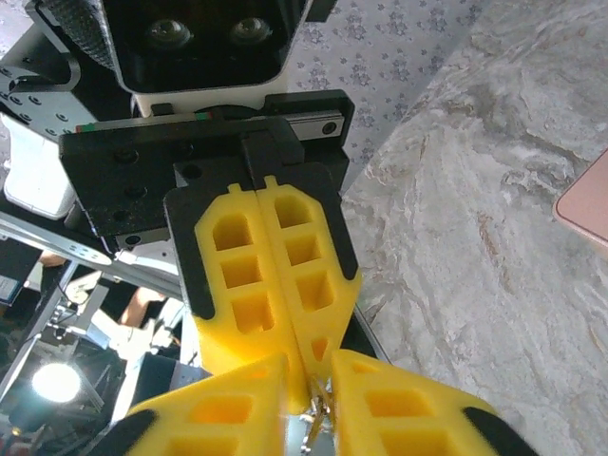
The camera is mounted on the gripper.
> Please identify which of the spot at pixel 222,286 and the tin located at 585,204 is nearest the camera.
the spot at pixel 222,286
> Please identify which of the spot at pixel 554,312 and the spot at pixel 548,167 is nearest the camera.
the spot at pixel 554,312
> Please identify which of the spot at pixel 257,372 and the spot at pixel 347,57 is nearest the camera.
the spot at pixel 257,372
